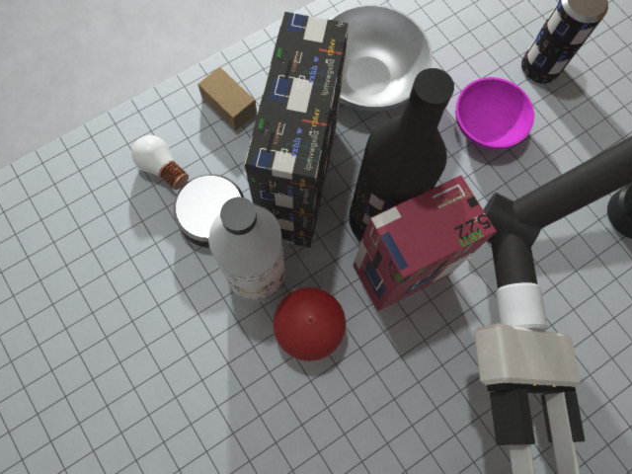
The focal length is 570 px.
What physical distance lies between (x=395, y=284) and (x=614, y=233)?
1.127 feet

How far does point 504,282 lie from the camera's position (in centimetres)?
59.3

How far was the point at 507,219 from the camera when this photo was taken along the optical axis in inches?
23.64

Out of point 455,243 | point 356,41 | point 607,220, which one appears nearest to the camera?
point 455,243

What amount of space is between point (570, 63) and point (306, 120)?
0.470 m

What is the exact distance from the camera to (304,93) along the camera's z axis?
1.689 ft

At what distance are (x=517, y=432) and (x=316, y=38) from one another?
40.3cm

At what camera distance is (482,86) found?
0.740 m

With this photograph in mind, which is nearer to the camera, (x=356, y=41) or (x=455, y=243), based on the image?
(x=455, y=243)

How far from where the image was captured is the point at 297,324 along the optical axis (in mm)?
597

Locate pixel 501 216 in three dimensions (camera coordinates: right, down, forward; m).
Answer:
(0.193, -0.021, 0.601)

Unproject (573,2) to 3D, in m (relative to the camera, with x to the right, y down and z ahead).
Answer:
(0.291, -0.265, 0.651)

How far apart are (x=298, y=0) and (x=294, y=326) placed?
4.516 feet

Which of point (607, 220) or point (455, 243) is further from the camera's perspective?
point (607, 220)

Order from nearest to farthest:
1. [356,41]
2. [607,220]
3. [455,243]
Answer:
[455,243]
[607,220]
[356,41]

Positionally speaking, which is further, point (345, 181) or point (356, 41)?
point (356, 41)

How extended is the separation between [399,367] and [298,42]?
0.370m

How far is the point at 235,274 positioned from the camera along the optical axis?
1.785 ft

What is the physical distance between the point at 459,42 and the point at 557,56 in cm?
13.5

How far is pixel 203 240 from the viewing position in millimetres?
663

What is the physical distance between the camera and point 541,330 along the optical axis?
1.916ft

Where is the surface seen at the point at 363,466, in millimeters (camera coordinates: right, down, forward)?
(52, 250, 625)

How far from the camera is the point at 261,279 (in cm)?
57.5
